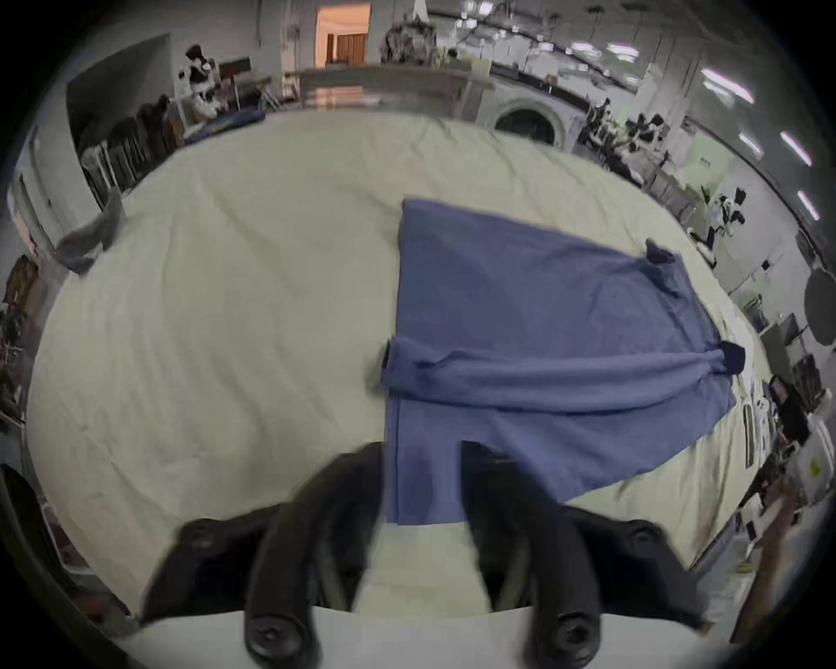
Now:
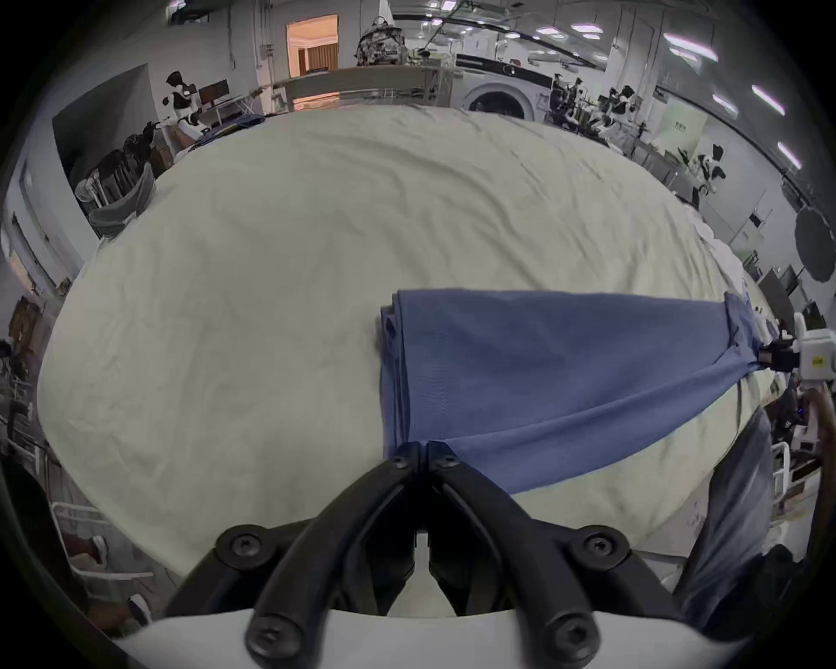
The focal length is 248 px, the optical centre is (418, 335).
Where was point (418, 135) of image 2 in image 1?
[443, 181]
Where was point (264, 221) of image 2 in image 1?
[218, 370]
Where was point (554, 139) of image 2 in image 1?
[596, 188]
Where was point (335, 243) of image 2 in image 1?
[314, 452]
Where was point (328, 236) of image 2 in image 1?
[303, 436]
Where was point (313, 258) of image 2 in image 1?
[288, 474]
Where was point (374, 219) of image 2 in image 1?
[366, 407]
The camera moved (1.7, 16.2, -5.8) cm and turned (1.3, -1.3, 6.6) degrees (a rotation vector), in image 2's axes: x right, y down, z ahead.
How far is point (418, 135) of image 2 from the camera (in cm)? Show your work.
In image 1: (443, 181)
Lens distortion: too large to triangulate
Depth: about 36.6 cm
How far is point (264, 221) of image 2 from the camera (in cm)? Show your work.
In image 1: (218, 370)
Lens distortion: too large to triangulate
Depth: about 20.5 cm
